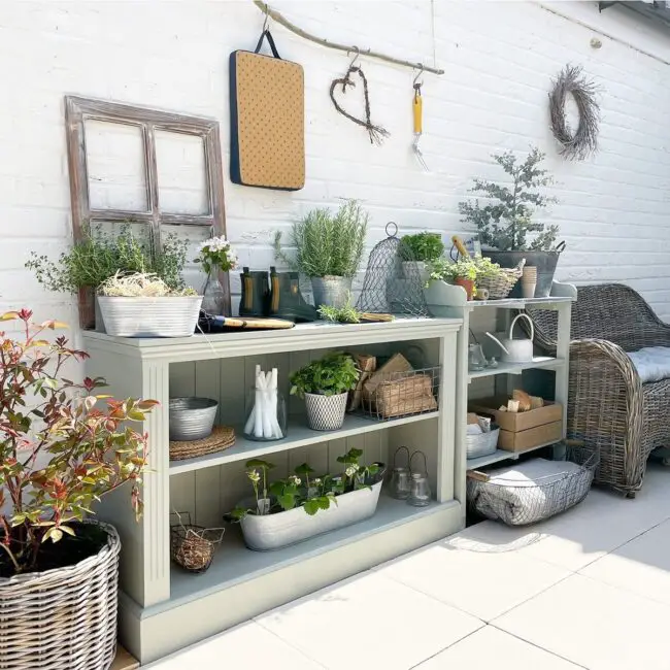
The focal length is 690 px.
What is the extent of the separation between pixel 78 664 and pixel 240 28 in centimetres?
208

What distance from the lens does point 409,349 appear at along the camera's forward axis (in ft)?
9.29

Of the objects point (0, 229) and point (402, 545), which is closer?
point (0, 229)

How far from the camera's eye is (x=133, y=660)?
1.86 m

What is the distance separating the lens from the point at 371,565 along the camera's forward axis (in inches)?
95.7

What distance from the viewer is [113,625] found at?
1808 mm

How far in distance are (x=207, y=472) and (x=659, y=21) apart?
387 centimetres

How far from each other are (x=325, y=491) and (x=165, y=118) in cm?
138

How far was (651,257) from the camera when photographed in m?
4.57

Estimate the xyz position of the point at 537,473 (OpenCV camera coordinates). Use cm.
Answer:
(86, 59, 294)

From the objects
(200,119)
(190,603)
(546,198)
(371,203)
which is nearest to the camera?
(190,603)

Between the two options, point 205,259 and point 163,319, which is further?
point 205,259

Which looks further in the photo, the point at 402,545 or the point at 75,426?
the point at 402,545

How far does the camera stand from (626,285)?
4.26 metres

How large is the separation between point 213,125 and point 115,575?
1482mm

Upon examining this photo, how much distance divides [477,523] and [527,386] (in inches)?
39.6

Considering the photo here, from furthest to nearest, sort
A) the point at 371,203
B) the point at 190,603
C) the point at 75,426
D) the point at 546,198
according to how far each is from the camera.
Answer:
the point at 546,198 > the point at 371,203 > the point at 190,603 > the point at 75,426

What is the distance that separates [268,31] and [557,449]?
222 centimetres

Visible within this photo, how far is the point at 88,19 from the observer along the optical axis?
213 centimetres

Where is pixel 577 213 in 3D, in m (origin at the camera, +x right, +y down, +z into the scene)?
(1.38, -0.69, 3.96)

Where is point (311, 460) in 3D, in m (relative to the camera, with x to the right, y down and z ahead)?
(-0.09, 0.50, 2.75)

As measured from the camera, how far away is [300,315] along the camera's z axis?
243 cm

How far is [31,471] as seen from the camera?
1.77 metres
